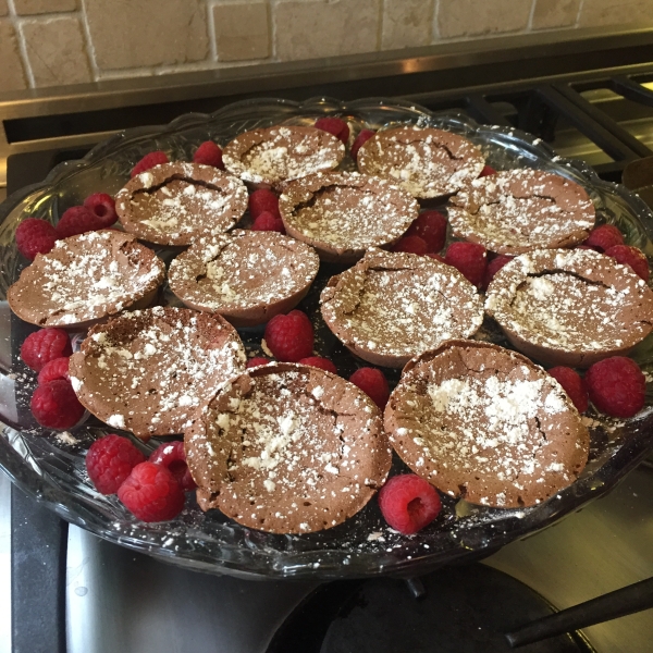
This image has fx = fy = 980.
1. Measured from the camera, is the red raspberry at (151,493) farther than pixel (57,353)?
no
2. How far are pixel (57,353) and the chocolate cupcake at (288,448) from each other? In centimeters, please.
10.2 cm
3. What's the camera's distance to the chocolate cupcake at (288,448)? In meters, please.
0.360 m
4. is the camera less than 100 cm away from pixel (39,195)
yes
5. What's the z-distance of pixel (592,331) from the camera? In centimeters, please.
40.9 cm
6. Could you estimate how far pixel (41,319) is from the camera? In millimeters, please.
400 mm
